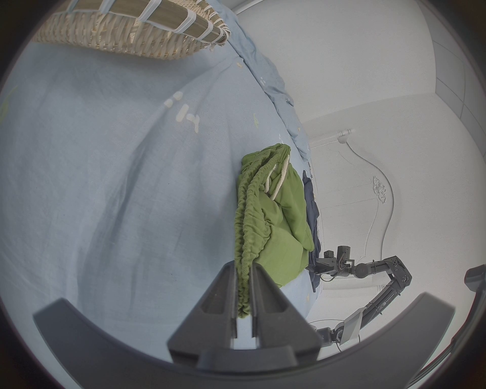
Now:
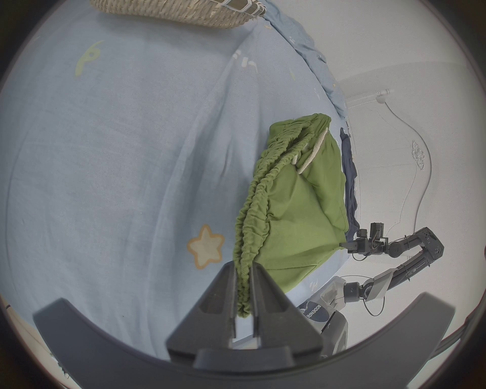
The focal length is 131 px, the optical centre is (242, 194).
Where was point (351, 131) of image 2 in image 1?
[313, 171]
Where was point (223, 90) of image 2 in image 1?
[132, 165]
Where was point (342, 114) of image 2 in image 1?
[304, 157]
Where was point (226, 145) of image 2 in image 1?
[131, 264]
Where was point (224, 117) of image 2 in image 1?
[128, 216]
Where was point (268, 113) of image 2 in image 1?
[210, 186]
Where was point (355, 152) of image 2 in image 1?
[317, 191]
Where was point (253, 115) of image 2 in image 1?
[182, 197]
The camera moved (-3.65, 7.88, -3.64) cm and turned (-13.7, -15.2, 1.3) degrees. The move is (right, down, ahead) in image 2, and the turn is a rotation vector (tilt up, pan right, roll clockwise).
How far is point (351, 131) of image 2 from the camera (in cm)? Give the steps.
Same point in image 1: (313, 171)
Lens distortion: too large to triangulate
Depth by eye ≈ 88.8 cm
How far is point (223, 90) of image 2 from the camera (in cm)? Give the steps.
Same point in image 1: (132, 165)
Lens distortion: too large to triangulate
Depth by eye ≈ 12.5 cm
